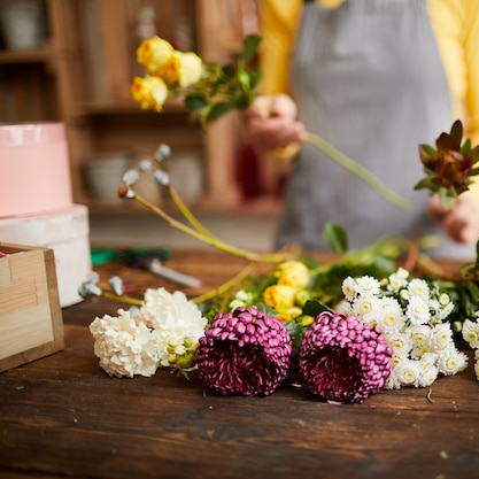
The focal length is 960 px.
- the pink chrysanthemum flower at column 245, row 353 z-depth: 920 millimeters
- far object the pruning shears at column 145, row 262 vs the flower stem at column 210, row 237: The pruning shears
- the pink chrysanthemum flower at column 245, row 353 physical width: 92 millimeters
